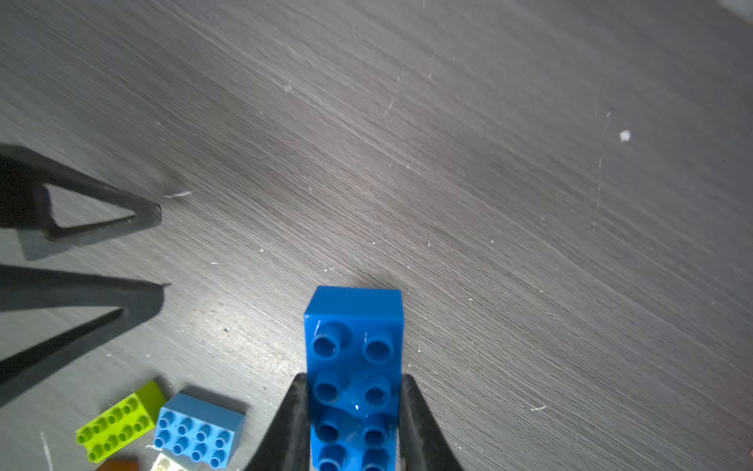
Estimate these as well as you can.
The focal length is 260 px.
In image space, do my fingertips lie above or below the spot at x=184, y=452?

Above.

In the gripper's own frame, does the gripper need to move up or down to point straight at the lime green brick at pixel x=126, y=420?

Down.

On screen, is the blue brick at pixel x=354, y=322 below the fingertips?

No.

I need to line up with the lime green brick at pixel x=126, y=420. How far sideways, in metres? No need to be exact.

0.20 metres left.

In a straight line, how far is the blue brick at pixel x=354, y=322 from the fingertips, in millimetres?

32 millimetres.

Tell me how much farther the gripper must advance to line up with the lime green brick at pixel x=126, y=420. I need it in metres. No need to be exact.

0.07 metres.

